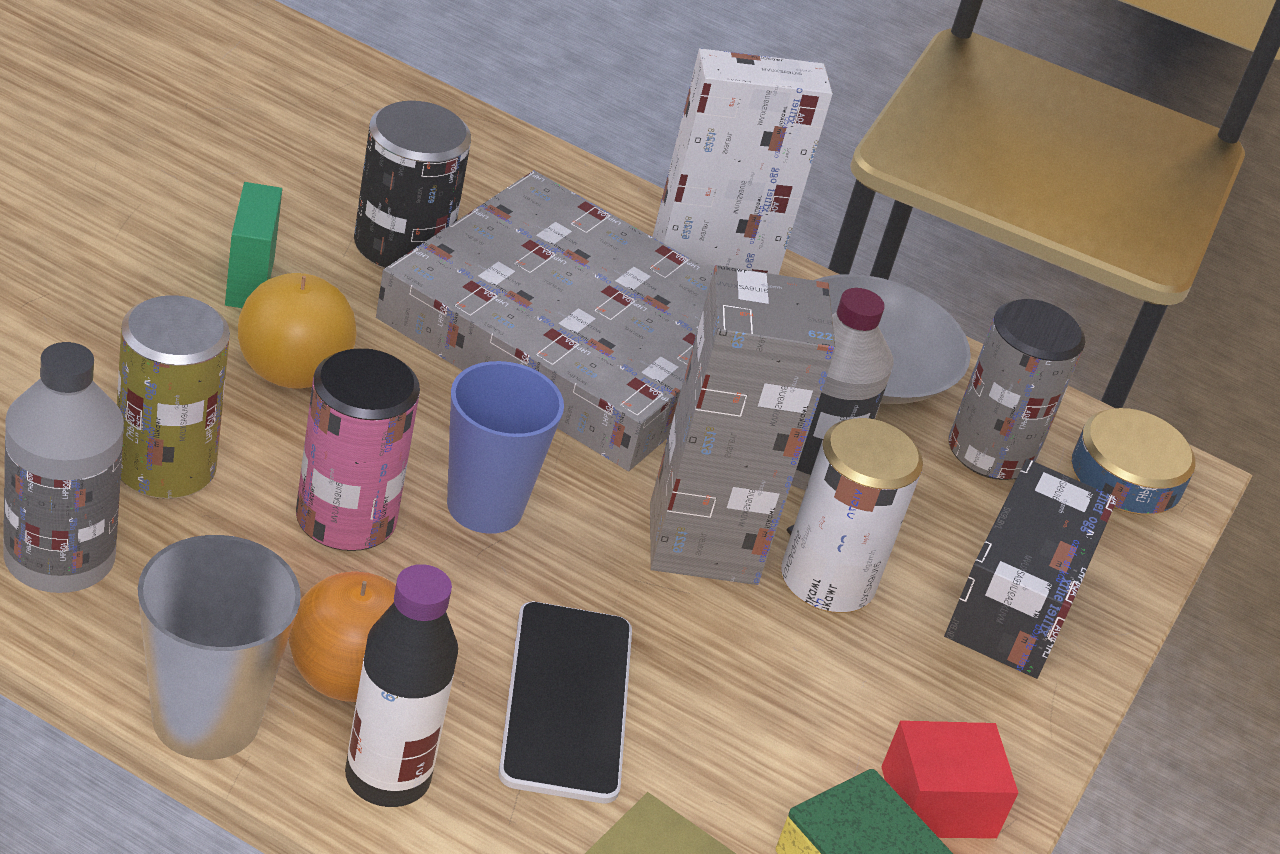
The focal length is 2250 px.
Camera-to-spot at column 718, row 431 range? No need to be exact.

1.4 m

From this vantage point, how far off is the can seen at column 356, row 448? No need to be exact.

1.4 m

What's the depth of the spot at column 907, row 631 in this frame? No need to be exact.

1.5 m

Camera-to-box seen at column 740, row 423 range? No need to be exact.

1.4 m

